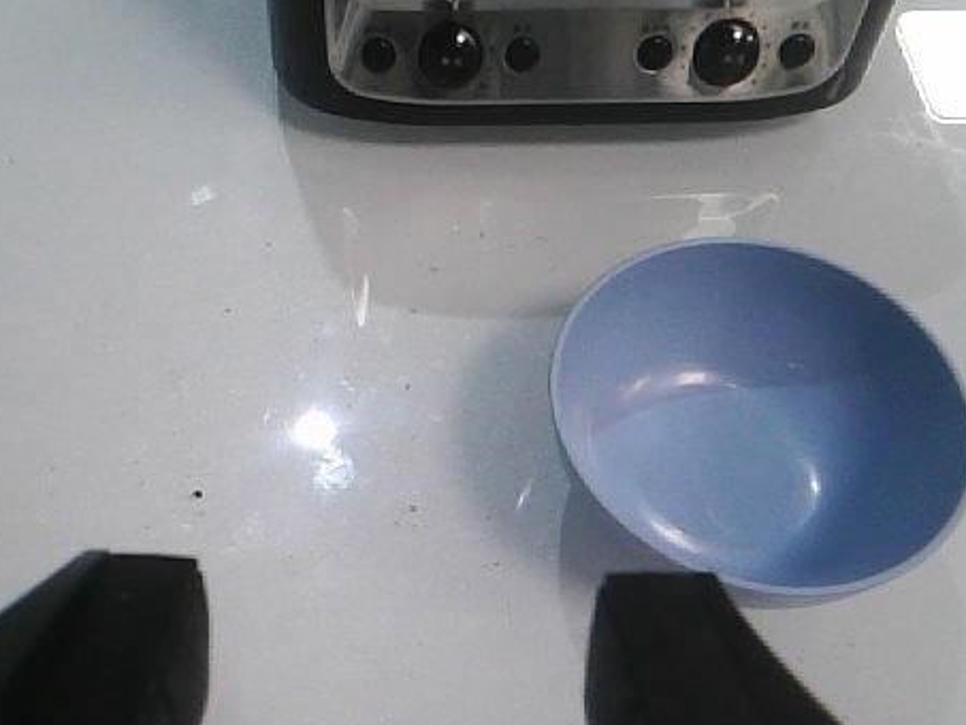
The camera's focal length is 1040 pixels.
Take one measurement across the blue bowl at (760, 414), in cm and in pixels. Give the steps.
Physical span ~ 13.2 cm
Edge pixels: (560, 335), (965, 497)
Apparent span = sqrt((965 - 560)**2 + (497 - 335)**2) = 436 px
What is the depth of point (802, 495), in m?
0.373
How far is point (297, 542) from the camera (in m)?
0.366
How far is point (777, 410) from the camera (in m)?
0.390
